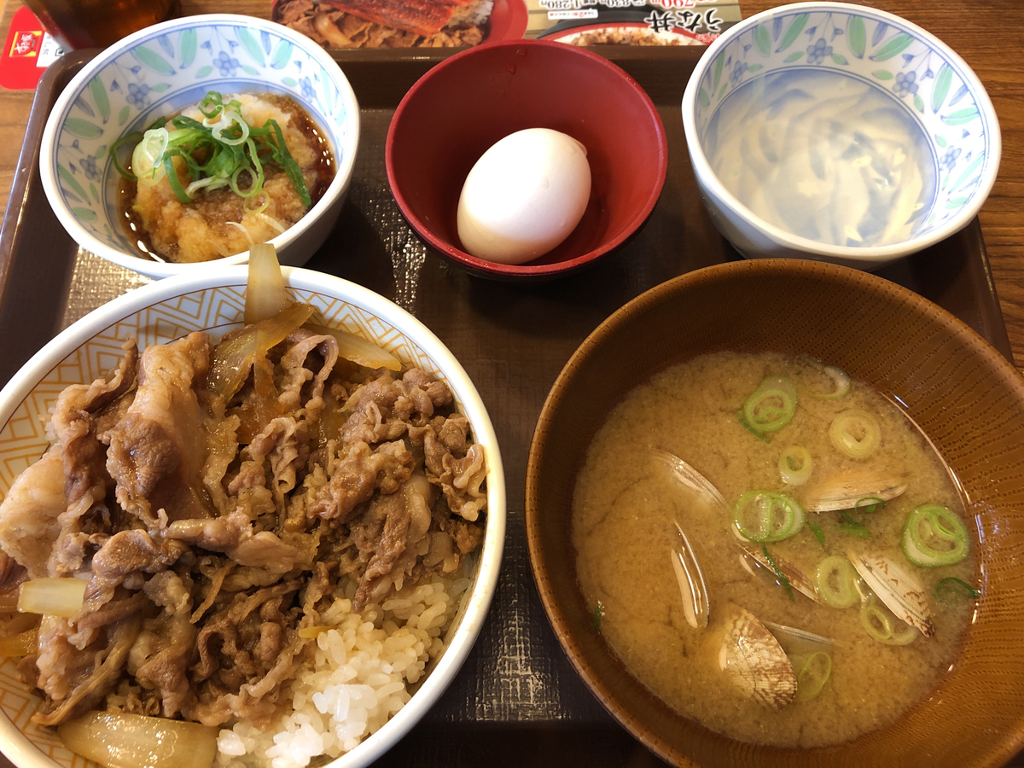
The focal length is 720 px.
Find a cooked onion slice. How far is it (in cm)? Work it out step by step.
Location: (247, 347)
Edge pixels: (206, 387), (307, 304)
Size in the image = sqrt((307 - 206)^2 + (387 - 304)^2) = 131 px
Physical size ≈ 4.0 cm
Depth = focal length * physical size / size in the image = 720 * 4.0 / 131 = 22.0 cm
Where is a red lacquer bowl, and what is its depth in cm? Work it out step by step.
Location: (516, 106)
Edge pixels: (387, 138), (666, 150)
Size in the image = sqrt((666 - 387)^2 + (150 - 138)^2) = 279 px
Physical size ≈ 10.7 cm
Depth = focal length * physical size / size in the image = 720 * 10.7 / 279 = 27.6 cm
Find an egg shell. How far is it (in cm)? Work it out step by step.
Location: (523, 195)
Edge pixels: (471, 253), (575, 140)
Size in the image = sqrt((575 - 471)^2 + (253 - 140)^2) = 154 px
Physical size ≈ 5.5 cm
Depth = focal length * physical size / size in the image = 720 * 5.5 / 154 = 25.7 cm
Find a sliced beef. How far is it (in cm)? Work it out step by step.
Location: (164, 435)
Edge pixels: (152, 526), (178, 339)
Size in the image = sqrt((178 - 152)^2 + (526 - 339)^2) = 189 px
Physical size ≈ 5.1 cm
Depth = focal length * physical size / size in the image = 720 * 5.1 / 189 = 19.4 cm
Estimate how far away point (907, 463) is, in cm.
23.5
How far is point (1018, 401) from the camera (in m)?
0.211
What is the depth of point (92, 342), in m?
0.216
